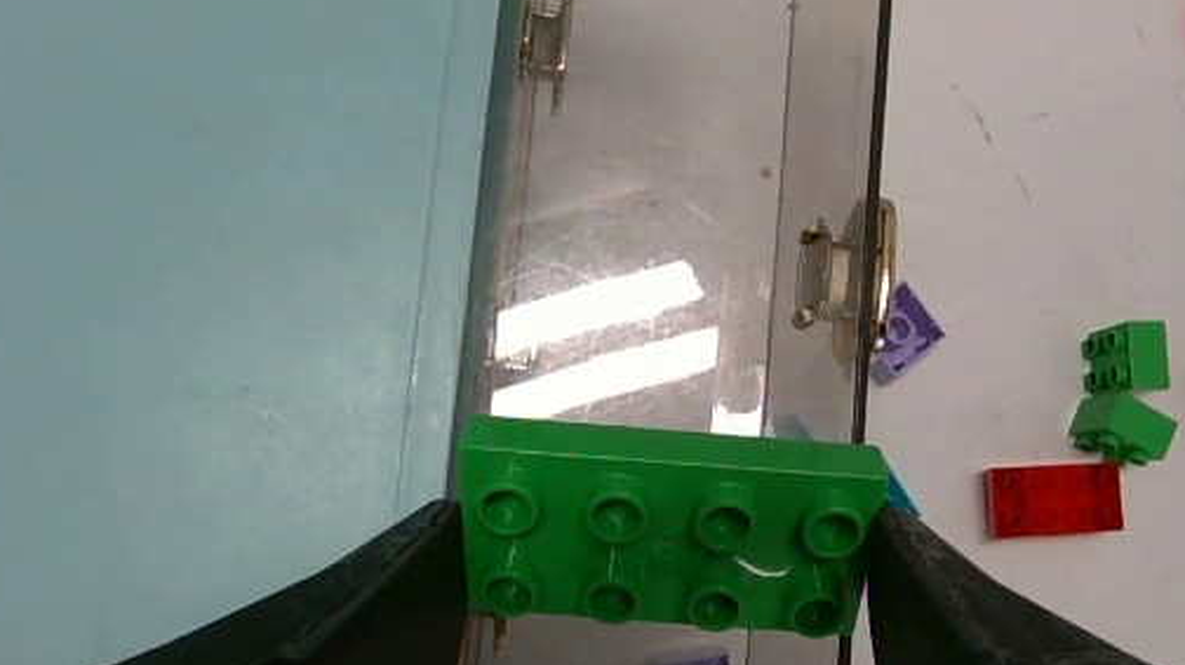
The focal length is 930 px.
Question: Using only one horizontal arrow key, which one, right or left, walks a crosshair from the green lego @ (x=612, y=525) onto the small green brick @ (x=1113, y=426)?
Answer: Right.

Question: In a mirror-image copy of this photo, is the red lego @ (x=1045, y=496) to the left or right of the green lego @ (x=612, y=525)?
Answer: Left.

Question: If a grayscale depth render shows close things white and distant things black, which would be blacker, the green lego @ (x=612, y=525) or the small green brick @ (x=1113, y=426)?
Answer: The small green brick.

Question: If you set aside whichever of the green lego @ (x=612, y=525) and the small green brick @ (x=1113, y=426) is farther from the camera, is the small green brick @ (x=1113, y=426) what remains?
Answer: No.

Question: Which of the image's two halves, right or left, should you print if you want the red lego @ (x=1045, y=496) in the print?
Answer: Right.

